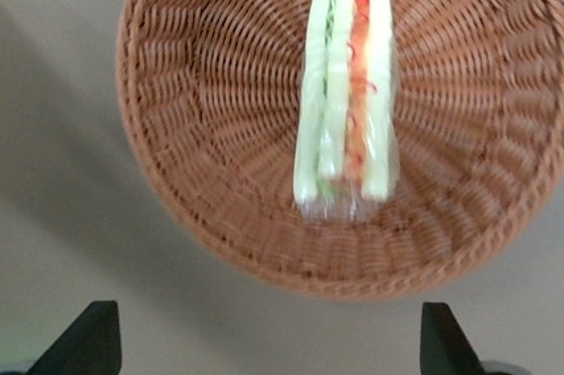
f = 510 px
> Rotating the image by a full turn, which half holds the basket seen at (468, 218), left or right?
right
> To slide the basket seen at (468, 218) toward the centre of the photo, which side of it should you push on, left or right?
right
